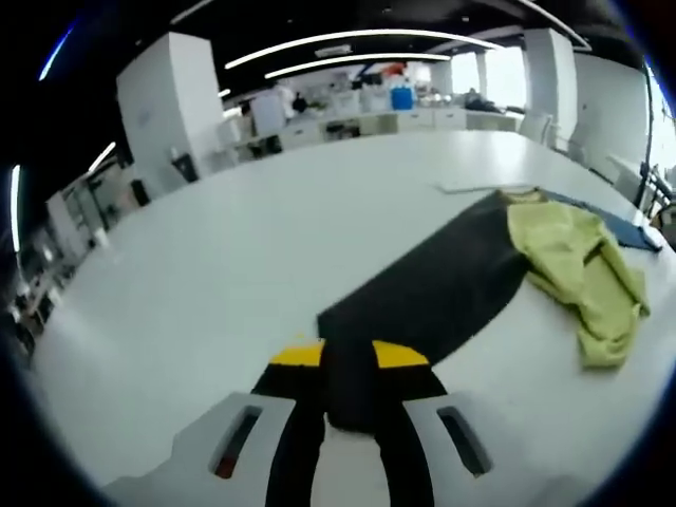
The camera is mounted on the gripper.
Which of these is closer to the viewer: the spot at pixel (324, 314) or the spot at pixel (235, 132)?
spot at pixel (324, 314)
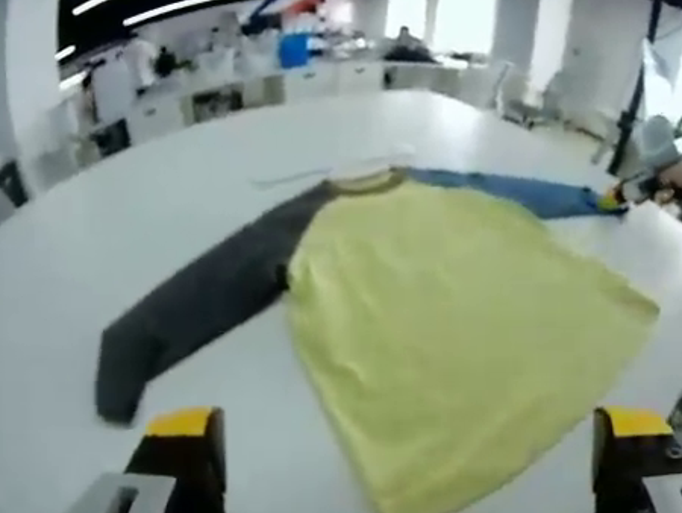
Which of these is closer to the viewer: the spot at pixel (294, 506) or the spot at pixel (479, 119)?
spot at pixel (294, 506)
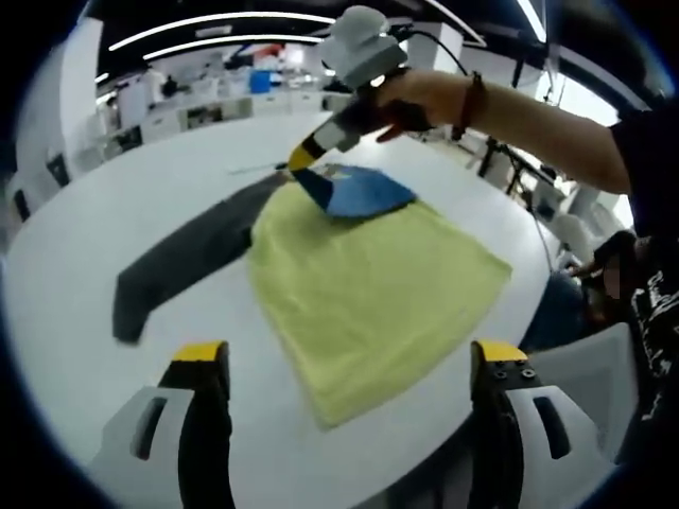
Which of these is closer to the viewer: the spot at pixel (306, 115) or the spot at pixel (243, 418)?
spot at pixel (243, 418)
